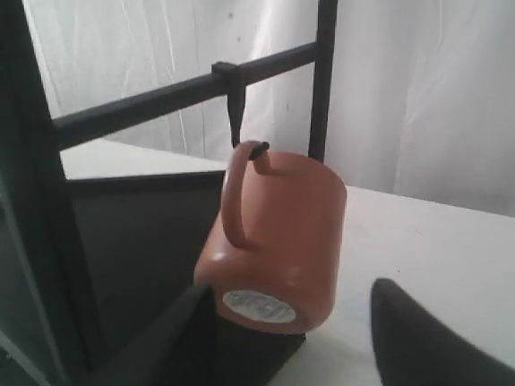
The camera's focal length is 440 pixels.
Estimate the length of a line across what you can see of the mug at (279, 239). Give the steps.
Real span: about 12.0 cm
Endpoints: (250, 328), (306, 157)
Apparent span = sqrt((306 - 250)^2 + (328 - 157)^2) = 180 px
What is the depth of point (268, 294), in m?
0.257
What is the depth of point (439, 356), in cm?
8.2
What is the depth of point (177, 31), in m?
0.847
